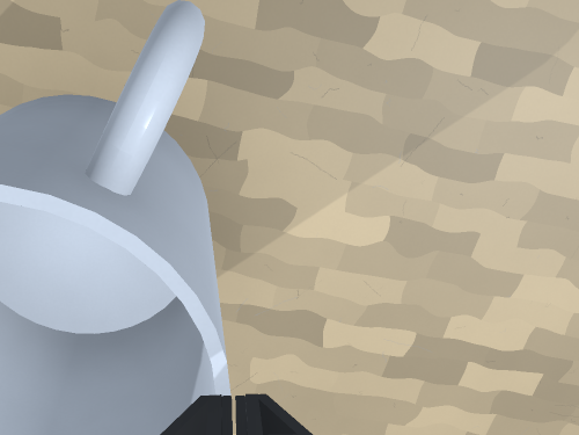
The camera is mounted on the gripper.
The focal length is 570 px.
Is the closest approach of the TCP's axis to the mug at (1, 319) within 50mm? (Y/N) N
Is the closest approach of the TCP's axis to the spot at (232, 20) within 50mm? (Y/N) N
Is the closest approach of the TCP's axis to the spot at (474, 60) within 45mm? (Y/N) N
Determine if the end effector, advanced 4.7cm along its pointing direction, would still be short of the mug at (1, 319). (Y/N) Y
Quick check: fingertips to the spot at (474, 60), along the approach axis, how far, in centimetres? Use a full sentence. Counting only the direction the gripper points, the spot at (474, 60) is ahead of the jaw tips by 10.1cm.
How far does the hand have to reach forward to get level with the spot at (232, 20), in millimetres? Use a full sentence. The spot at (232, 20) lies ahead of the gripper tips, along the gripper axis, by 94mm.
